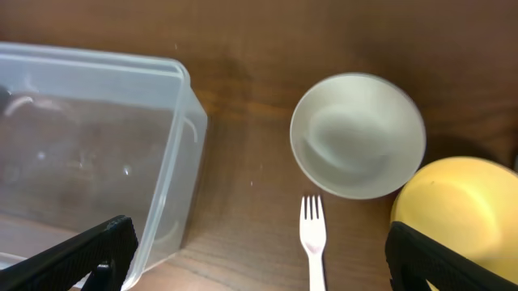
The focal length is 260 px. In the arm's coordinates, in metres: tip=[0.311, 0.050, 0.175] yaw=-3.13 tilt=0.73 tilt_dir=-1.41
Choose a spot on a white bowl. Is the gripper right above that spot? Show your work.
White bowl: at (358, 137)
Spot straight below the gripper: (280, 229)
Gap right in the image ~ 0.086 m
Gap up in the image ~ 0.096 m
Image right, in the arm's axes = (cos(yaw), sin(yaw)) = (cos(-3.13), sin(-3.13)) = (-1.000, -0.012)
Image up, in the arm's axes = (-sin(yaw), cos(yaw)) = (0.012, -1.000)
Move = gap right * image right + gap up * image up = 0.086 * (-1.000, -0.012) + 0.096 * (0.012, -1.000) = (-0.085, -0.097) m
Target = tip + move = (0.311, 0.050) + (-0.085, -0.097) = (0.226, -0.047) m
Distance to move = sqrt((-0.085)**2 + (-0.097)**2) = 0.129 m
Lined up (within 0.02 m)? 0.129 >= 0.02, so no
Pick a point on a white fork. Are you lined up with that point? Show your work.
White fork: at (313, 237)
Spot straight below the gripper: (280, 229)
Gap right in the image ~ 0.033 m
Gap up in the image ~ -0.007 m
Image right, in the arm's axes = (cos(yaw), sin(yaw)) = (cos(-3.13), sin(-3.13)) = (-1.000, -0.012)
Image up, in the arm's axes = (-sin(yaw), cos(yaw)) = (0.012, -1.000)
Move = gap right * image right + gap up * image up = 0.033 * (-1.000, -0.012) + (-0.007) * (0.012, -1.000) = (-0.033, 0.007) m
Target = tip + move = (0.311, 0.050) + (-0.033, 0.007) = (0.278, 0.057) m
Distance to move = sqrt((-0.033)**2 + 0.007**2) = 0.034 m
Lined up (within 0.02 m)? 0.034 >= 0.02, so no
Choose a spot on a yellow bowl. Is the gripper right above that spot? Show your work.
Yellow bowl: at (456, 202)
Spot straight below the gripper: (280, 229)
Gap right in the image ~ 0.172 m
Gap up in the image ~ 0.027 m
Image right, in the arm's axes = (cos(yaw), sin(yaw)) = (cos(-3.13), sin(-3.13)) = (-1.000, -0.012)
Image up, in the arm's axes = (-sin(yaw), cos(yaw)) = (0.012, -1.000)
Move = gap right * image right + gap up * image up = 0.172 * (-1.000, -0.012) + 0.027 * (0.012, -1.000) = (-0.172, -0.029) m
Target = tip + move = (0.311, 0.050) + (-0.172, -0.029) = (0.139, 0.021) m
Distance to move = sqrt((-0.172)**2 + (-0.029)**2) = 0.174 m
Lined up (within 0.02 m)? 0.174 >= 0.02, so no
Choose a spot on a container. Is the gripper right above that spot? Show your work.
Container: at (103, 117)
Spot straight below the gripper: (280, 229)
Gap right in the image ~ -0.220 m
Gap up in the image ~ 0.130 m
Image right, in the arm's axes = (cos(yaw), sin(yaw)) = (cos(-3.13), sin(-3.13)) = (-1.000, -0.012)
Image up, in the arm's axes = (-sin(yaw), cos(yaw)) = (0.012, -1.000)
Move = gap right * image right + gap up * image up = -0.220 * (-1.000, -0.012) + 0.130 * (0.012, -1.000) = (0.222, -0.127) m
Target = tip + move = (0.311, 0.050) + (0.222, -0.127) = (0.533, -0.077) m
Distance to move = sqrt(0.222**2 + (-0.127)**2) = 0.256 m
Lined up (within 0.02 m)? 0.256 >= 0.02, so no
